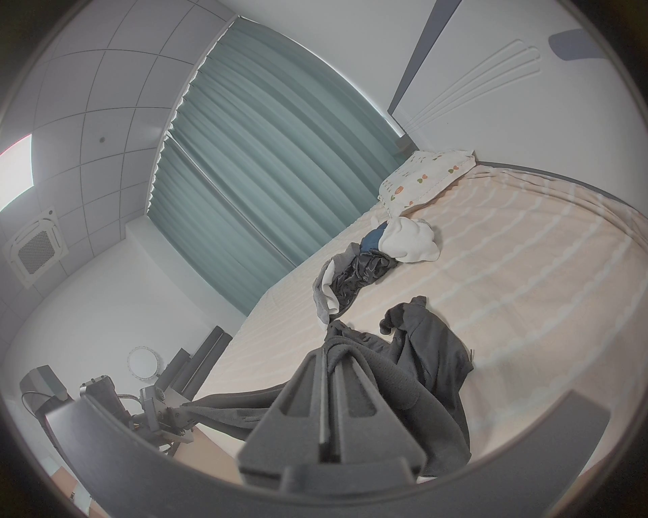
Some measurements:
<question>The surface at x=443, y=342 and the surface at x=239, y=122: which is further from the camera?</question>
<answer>the surface at x=239, y=122</answer>
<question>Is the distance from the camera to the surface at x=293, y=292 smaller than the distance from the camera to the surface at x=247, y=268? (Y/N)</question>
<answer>Y</answer>
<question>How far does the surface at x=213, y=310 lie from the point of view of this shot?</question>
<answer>2.57 meters</answer>
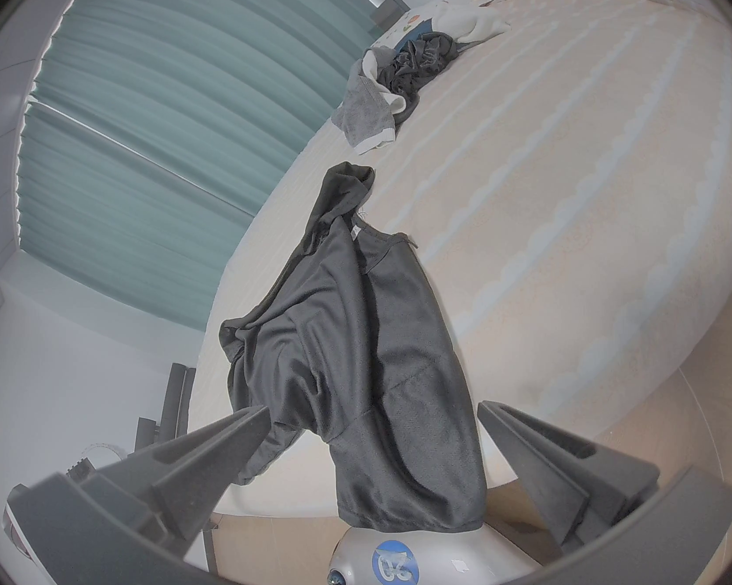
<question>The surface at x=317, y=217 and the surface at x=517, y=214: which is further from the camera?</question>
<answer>the surface at x=317, y=217</answer>
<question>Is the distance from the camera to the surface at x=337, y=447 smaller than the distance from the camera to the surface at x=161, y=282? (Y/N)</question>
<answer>Y</answer>
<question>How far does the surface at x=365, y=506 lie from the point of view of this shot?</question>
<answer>0.14 meters</answer>
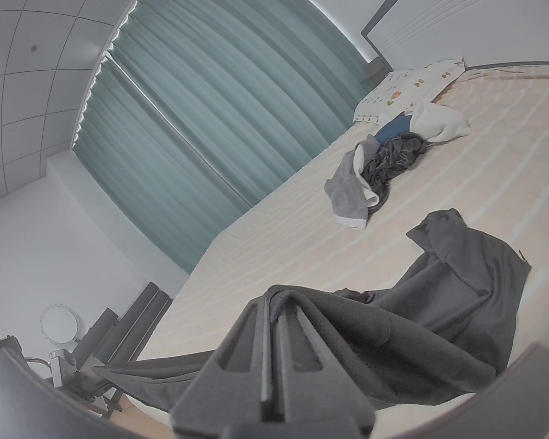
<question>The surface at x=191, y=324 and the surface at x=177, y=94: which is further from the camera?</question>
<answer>the surface at x=177, y=94</answer>
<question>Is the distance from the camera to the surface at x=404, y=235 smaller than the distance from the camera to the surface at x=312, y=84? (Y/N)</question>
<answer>Y</answer>
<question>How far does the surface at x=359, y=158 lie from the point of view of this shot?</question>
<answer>0.47 meters</answer>
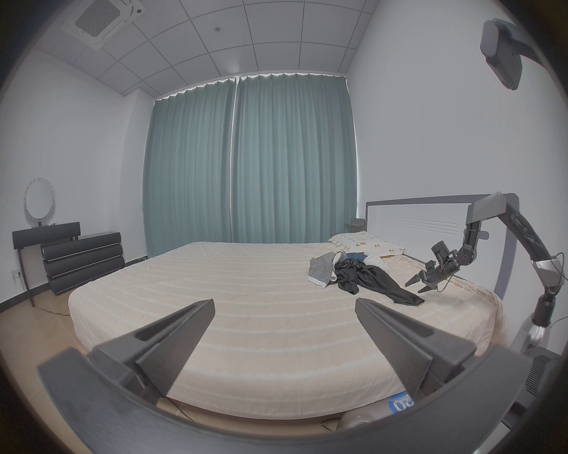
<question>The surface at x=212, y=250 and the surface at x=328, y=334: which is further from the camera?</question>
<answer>the surface at x=212, y=250</answer>
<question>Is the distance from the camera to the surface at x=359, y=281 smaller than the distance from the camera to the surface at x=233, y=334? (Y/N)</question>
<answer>N</answer>
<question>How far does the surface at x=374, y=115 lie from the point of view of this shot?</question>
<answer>1.27 meters</answer>
